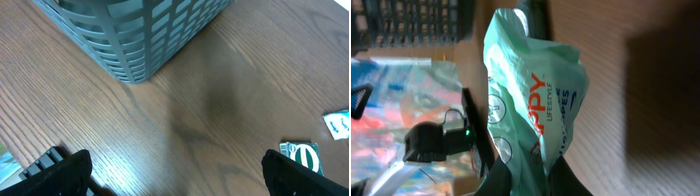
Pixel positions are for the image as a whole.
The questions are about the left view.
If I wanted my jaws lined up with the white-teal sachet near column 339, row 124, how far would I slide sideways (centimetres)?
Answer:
Right: 33.1 cm.
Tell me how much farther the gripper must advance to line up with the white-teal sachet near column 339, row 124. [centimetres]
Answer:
About 22.4 cm.
